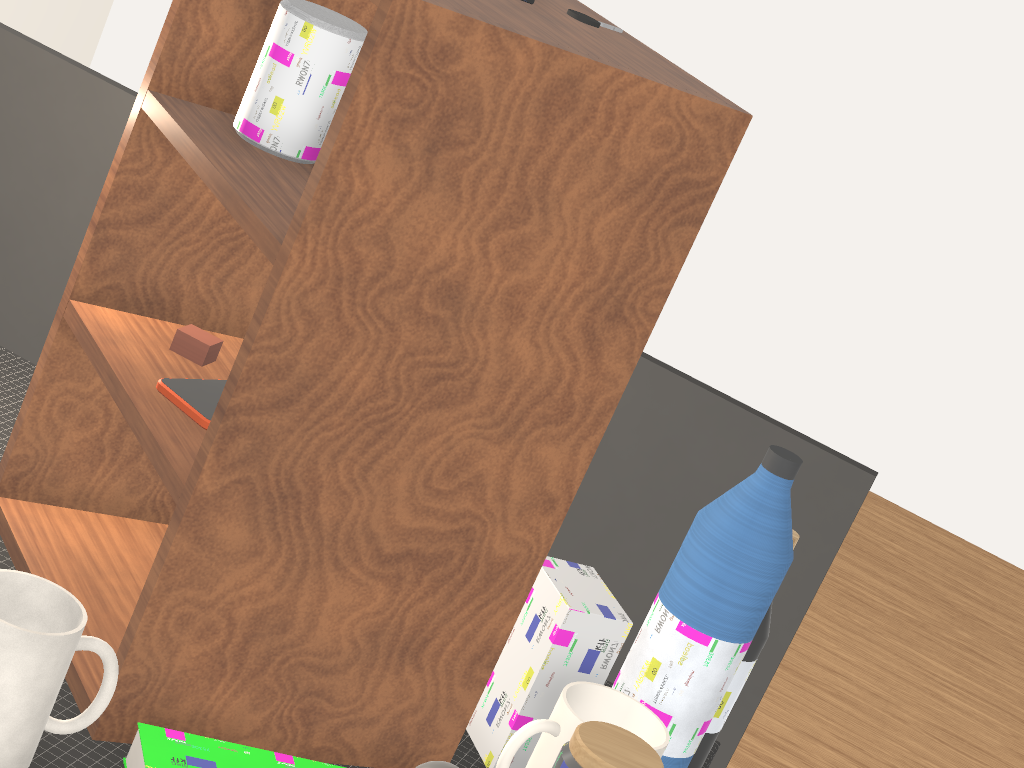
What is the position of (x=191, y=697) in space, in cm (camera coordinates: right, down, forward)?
(-23.0, 22.5, 145.2)

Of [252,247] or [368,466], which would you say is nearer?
[368,466]

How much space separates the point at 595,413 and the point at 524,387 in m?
0.069

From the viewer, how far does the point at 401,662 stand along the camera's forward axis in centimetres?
152.3

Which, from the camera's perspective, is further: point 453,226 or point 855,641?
point 855,641

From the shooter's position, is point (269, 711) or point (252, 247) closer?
point (269, 711)

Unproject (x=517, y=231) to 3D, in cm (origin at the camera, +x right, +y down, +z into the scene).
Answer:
(0.4, -10.5, 139.1)

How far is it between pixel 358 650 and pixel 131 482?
33.5 centimetres

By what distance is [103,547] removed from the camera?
1.677m

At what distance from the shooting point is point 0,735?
132.3 cm

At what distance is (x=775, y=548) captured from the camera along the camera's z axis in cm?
164.6

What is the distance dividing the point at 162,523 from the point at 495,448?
0.424m

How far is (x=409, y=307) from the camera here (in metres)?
1.381

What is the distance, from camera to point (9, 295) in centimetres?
223.4

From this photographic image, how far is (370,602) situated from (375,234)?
11.63 inches

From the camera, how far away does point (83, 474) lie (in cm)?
170.9

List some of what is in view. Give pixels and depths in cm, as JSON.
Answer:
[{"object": "can", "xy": [299, 80], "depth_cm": 152.8}, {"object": "key", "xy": [590, 20], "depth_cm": 153.1}]

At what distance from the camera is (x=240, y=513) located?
1.397 metres
